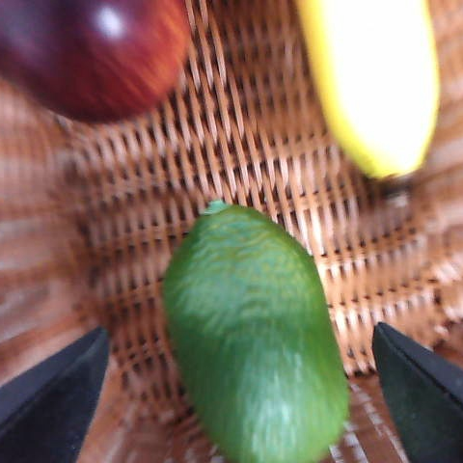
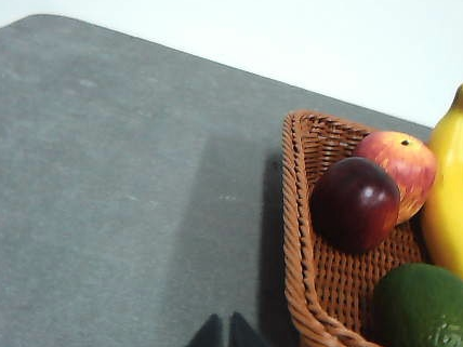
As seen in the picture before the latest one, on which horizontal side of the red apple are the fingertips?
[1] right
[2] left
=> [1] right
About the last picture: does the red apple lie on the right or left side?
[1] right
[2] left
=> [1] right
